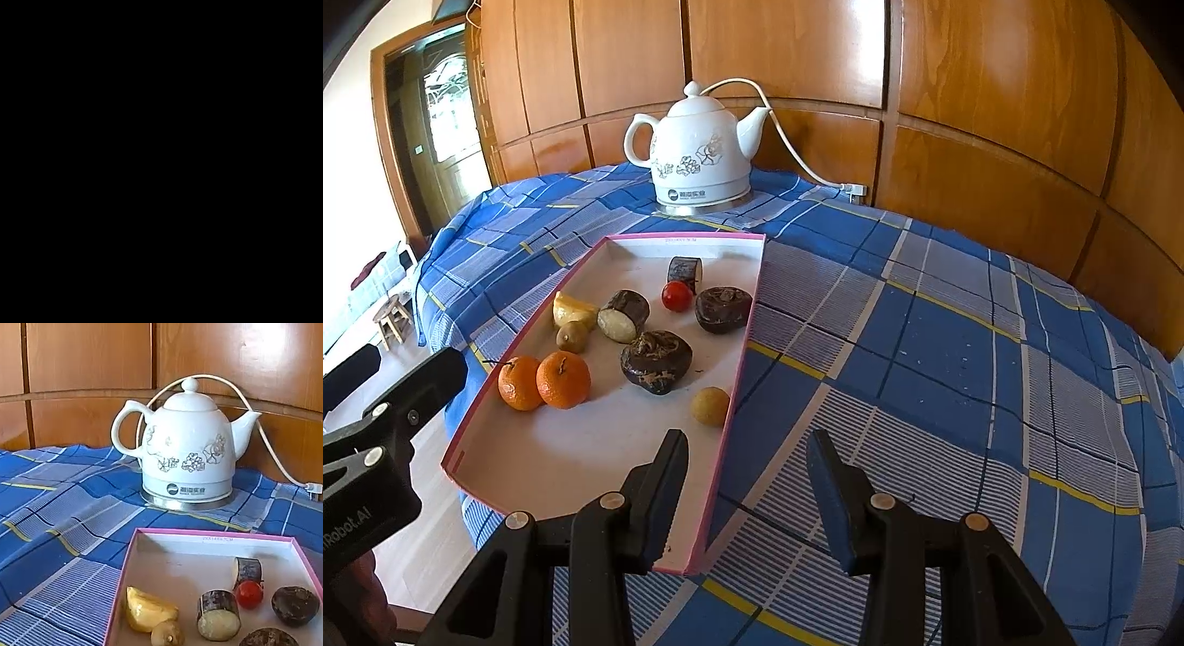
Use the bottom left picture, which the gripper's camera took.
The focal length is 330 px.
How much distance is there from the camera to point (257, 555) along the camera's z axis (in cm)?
37.0

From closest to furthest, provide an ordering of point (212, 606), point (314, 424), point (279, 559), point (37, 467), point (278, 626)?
point (212, 606), point (278, 626), point (279, 559), point (314, 424), point (37, 467)

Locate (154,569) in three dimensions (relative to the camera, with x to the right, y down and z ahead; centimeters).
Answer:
(-0.7, 9.0, 34.4)

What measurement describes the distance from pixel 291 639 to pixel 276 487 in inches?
16.96

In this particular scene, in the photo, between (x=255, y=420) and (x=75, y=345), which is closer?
(x=255, y=420)

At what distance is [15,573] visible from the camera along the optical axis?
306mm

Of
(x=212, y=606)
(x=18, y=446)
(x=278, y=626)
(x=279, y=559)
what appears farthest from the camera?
(x=18, y=446)

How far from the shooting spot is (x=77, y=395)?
2.561 feet

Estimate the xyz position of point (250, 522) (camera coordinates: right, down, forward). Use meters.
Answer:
(0.128, 0.051, 0.456)

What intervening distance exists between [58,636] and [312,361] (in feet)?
1.949

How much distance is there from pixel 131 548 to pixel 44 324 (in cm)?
69.6

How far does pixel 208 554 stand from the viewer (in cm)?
37.3

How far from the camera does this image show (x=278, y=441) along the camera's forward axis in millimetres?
616

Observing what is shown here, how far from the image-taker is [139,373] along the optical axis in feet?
2.289

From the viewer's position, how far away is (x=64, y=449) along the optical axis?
0.816 m

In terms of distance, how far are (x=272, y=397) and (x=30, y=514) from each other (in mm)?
474

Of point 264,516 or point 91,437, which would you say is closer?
point 264,516

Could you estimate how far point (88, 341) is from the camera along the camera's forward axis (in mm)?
720

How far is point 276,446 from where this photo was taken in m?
0.620

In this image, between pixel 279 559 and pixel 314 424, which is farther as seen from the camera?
pixel 314 424

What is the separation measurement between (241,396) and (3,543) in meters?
0.452

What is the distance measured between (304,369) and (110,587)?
512mm

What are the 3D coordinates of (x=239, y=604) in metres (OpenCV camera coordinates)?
(0.075, 0.109, 0.288)
